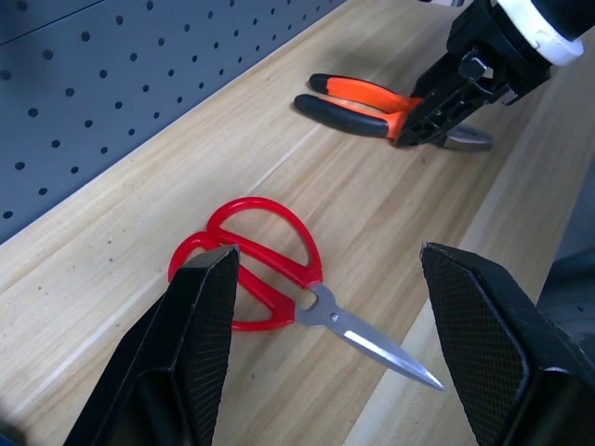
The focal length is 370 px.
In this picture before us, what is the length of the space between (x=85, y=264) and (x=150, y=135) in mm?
115

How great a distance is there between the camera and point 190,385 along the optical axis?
0.065 metres

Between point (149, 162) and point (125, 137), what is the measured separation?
25 millimetres

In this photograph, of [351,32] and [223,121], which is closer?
[223,121]

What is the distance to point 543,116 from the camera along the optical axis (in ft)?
1.012

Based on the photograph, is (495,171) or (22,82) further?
(495,171)

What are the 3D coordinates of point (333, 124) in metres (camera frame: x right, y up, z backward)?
(0.029, 0.079, -0.285)

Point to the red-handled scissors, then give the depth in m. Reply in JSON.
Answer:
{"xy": [297, 268], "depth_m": 0.219}

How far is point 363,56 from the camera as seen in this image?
1.159ft

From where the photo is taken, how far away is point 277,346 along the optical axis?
0.647 feet

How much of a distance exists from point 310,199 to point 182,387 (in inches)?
7.78

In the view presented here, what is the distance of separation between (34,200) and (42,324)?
86 mm

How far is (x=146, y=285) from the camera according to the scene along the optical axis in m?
0.213

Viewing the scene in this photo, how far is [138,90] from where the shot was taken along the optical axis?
256mm

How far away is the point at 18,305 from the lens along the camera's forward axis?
0.670ft

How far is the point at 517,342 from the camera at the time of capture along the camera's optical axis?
0.203ft

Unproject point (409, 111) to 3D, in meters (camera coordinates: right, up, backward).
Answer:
(0.085, 0.086, -0.272)

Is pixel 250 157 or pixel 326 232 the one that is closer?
pixel 326 232
